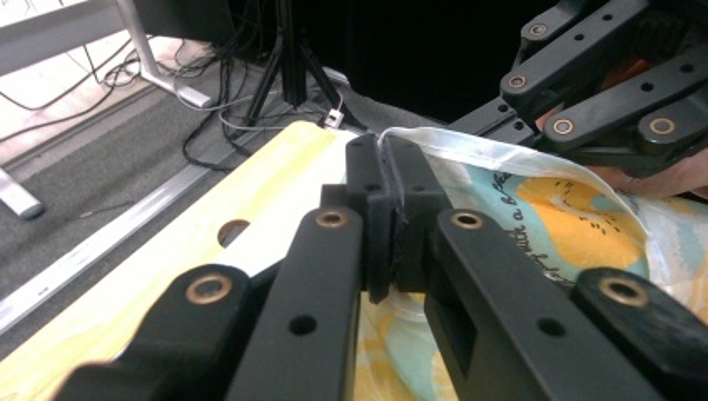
Please compare the point at 633,157 and the point at 62,109 and say which is nearer to the camera.
The point at 633,157.
Does the point at 463,378 or the point at 122,231 sit farther from the camera?
The point at 122,231.
I want to know how far the point at 652,142 is from the camera.
Around 11.6 cm.
